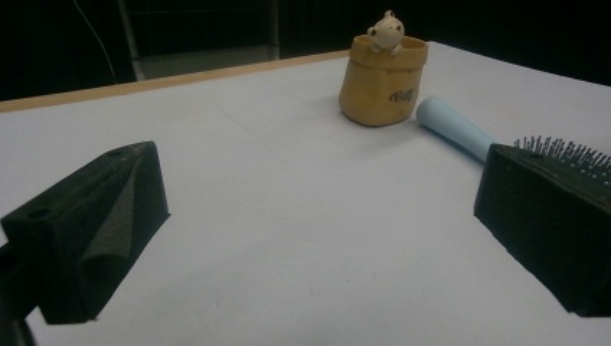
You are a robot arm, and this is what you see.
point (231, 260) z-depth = 26 cm.
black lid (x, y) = No black lid in view.
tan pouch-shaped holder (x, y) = (385, 81)
